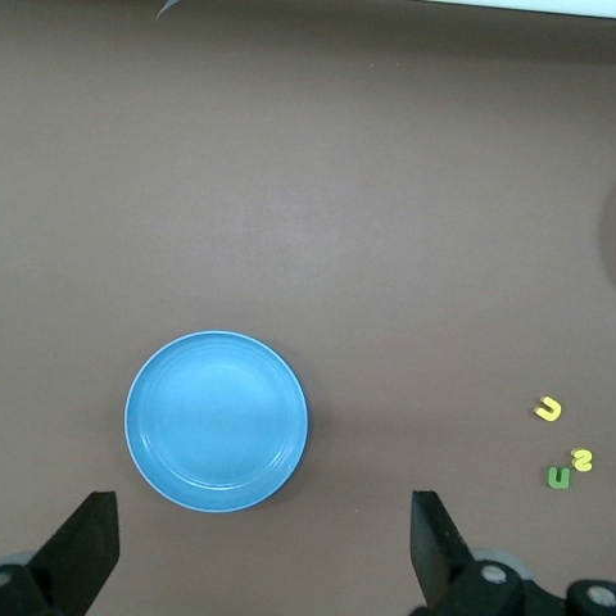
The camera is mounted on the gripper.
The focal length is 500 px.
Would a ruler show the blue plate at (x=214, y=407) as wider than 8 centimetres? Yes
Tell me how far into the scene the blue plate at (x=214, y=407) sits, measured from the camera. Maybe 55.6 centimetres.
